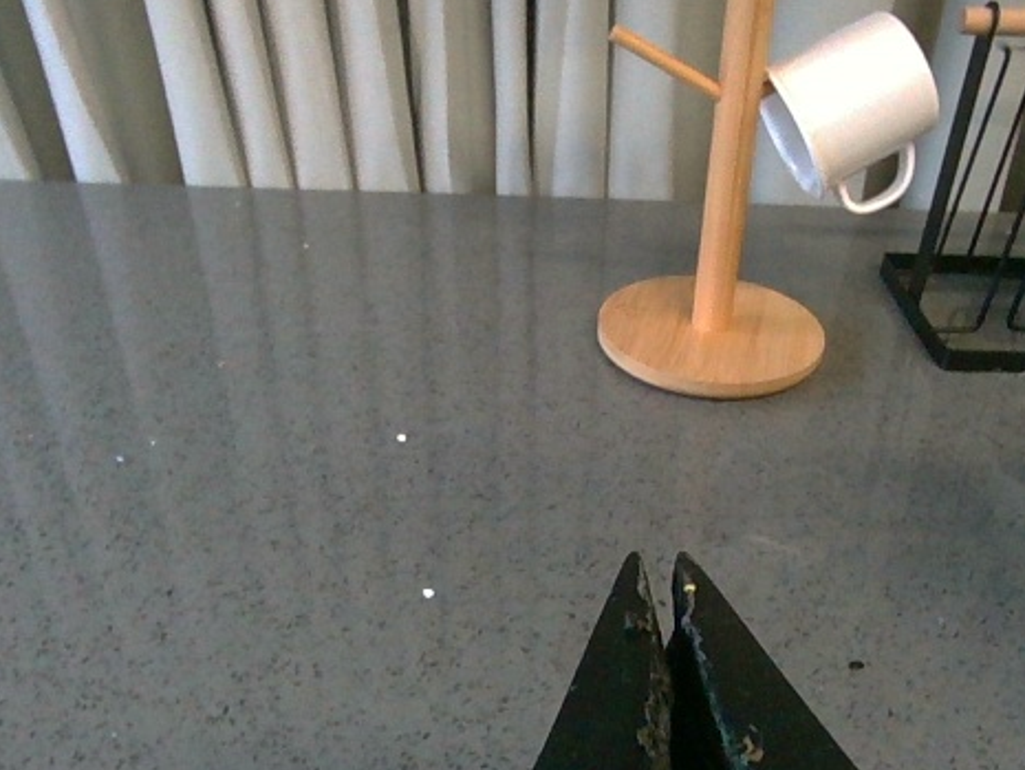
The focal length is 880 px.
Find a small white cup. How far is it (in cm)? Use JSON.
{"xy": [854, 102], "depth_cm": 40.7}
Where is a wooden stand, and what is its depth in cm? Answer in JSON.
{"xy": [706, 334], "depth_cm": 48.6}
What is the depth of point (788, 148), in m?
0.46
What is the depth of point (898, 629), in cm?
32.3
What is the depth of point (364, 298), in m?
0.54
